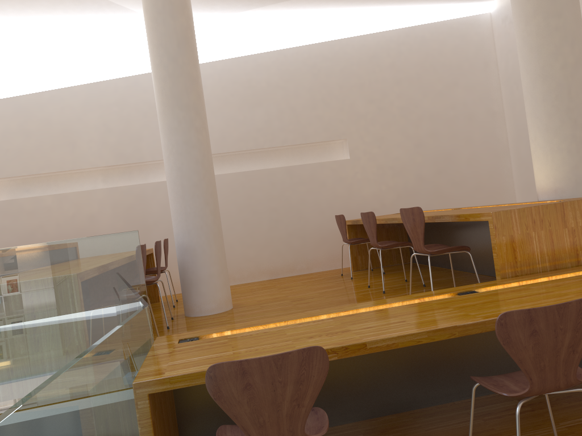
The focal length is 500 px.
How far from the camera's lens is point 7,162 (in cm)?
586

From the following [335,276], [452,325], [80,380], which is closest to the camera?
[80,380]

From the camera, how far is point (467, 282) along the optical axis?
418cm

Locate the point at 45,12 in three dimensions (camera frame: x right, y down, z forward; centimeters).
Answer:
(-265, -221, 543)

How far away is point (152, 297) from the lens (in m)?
5.57

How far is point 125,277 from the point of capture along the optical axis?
250 centimetres

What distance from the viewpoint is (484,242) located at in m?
4.34

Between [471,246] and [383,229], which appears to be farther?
[383,229]

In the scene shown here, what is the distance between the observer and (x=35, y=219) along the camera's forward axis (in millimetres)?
5891

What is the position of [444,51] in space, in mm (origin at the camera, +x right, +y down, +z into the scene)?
(2041, -2223, 6716)

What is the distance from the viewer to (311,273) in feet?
20.8

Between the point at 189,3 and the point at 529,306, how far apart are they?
3783 mm

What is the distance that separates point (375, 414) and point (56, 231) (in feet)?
15.3

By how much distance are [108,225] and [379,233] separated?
3.23 m

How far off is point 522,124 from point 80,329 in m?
5.94

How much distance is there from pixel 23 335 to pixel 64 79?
180 inches

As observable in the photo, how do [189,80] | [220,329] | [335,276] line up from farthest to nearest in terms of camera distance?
1. [335,276]
2. [189,80]
3. [220,329]

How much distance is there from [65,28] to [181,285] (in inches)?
139

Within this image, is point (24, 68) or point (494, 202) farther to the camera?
point (494, 202)

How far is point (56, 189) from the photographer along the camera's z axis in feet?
20.1

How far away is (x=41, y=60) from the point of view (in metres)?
6.05

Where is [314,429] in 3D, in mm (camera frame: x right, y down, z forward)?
(78, 721, 1716)
